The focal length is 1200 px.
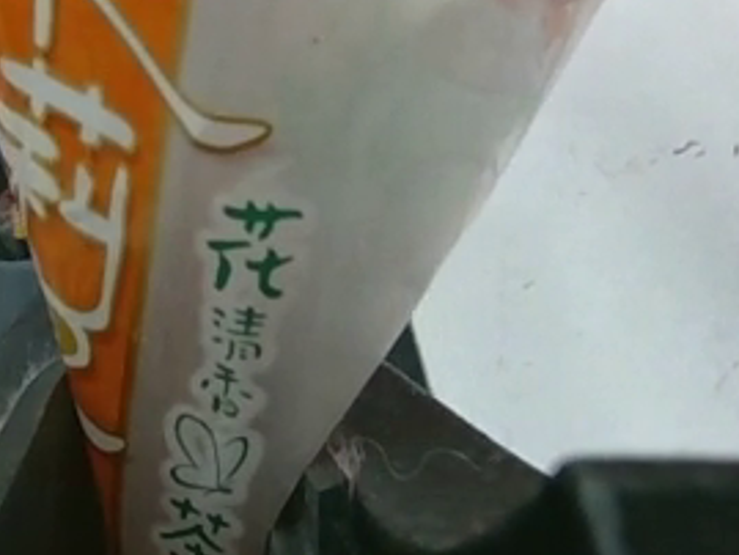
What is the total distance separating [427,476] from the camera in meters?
0.082

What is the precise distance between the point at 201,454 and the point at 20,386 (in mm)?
19

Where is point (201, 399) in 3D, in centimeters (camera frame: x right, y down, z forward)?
(-1.2, 0.8, 8.4)

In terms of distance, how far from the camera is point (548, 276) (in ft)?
1.363

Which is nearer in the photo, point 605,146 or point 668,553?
point 668,553

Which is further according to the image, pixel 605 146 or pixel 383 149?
pixel 605 146

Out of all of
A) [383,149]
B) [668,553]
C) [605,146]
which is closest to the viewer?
[668,553]

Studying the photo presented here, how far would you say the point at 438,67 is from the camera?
0.070m

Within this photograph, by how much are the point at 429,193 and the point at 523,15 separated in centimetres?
1.3

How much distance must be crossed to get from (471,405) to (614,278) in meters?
0.063

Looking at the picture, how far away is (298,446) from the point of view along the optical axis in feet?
0.275

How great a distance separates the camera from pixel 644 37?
45.5cm

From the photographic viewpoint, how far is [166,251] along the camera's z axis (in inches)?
3.01

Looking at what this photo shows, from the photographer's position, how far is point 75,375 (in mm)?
90

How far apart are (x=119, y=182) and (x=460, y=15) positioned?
24 millimetres

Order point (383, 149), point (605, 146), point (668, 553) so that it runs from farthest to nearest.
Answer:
point (605, 146), point (383, 149), point (668, 553)

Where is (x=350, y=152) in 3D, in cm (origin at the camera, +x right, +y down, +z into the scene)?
(-0.1, -0.8, 7.2)

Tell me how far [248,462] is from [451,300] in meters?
0.338

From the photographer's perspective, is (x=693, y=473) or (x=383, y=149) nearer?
(x=693, y=473)

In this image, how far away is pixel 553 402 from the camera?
1.282ft

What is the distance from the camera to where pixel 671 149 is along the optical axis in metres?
0.425

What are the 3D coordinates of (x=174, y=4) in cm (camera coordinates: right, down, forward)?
(-1.1, -1.5, 6.5)

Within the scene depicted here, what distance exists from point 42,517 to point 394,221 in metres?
0.028
